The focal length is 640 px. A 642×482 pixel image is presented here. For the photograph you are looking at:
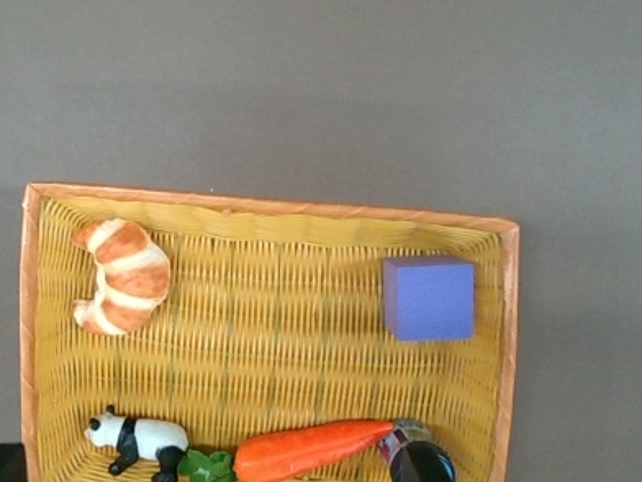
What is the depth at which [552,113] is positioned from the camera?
578 millimetres

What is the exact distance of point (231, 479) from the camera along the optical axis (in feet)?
1.824

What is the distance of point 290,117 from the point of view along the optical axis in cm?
55.7

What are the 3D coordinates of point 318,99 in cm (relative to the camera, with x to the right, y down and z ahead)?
(-0.3, -12.4, 55.8)

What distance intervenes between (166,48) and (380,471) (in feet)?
1.386

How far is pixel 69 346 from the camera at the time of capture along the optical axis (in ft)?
1.765

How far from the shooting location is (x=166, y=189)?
1.814 ft

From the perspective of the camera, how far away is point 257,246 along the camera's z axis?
560 mm

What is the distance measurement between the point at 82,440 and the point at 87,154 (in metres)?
0.256

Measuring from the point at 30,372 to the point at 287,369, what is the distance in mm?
220

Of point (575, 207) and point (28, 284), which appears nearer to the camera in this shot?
point (28, 284)

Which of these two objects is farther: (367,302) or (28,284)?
(367,302)

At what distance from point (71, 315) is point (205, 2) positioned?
0.298 metres

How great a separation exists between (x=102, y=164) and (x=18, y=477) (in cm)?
44.4

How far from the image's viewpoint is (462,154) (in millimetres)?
574

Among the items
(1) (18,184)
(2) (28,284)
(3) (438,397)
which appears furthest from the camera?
(3) (438,397)

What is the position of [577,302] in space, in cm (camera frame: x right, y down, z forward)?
(22.9, 5.5, 59.6)

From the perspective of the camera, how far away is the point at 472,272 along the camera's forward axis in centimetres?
51.2

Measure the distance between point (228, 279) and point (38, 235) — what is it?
0.165 metres

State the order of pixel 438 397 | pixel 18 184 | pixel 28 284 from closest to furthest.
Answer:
pixel 28 284 → pixel 18 184 → pixel 438 397

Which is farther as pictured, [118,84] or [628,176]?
[628,176]

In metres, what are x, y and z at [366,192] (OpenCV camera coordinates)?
(0.038, -0.043, 0.569)

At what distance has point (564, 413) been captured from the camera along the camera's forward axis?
23.81 inches
